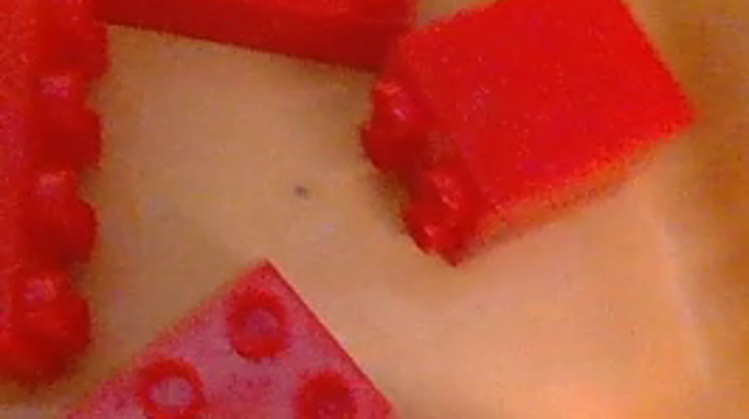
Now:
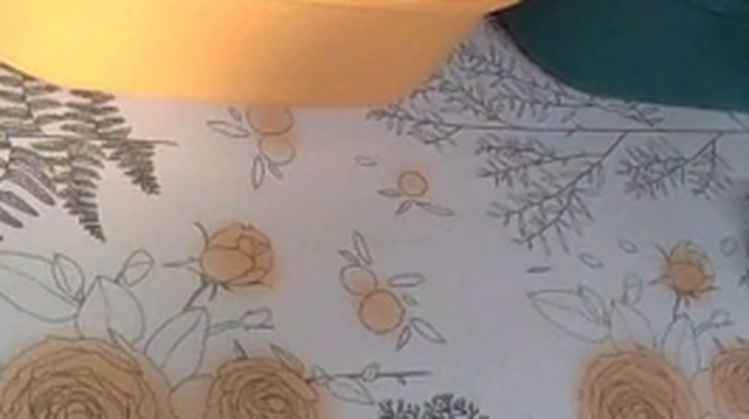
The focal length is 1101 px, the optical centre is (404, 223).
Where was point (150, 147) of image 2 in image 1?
out of view
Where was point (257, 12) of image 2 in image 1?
out of view
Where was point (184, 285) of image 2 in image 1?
out of view
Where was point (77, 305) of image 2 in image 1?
out of view
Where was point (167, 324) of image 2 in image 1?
out of view
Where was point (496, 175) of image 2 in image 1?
out of view
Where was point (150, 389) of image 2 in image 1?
out of view
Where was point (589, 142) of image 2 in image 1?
out of view
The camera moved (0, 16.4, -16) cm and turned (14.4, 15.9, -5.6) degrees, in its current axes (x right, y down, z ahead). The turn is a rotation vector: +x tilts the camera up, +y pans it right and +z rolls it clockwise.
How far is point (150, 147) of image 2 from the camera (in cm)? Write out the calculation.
In image 1: out of view, so can't triangulate
Depth ~ 27.6 cm
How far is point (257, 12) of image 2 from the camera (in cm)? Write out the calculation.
In image 1: out of view, so can't triangulate
Depth ~ 24.0 cm
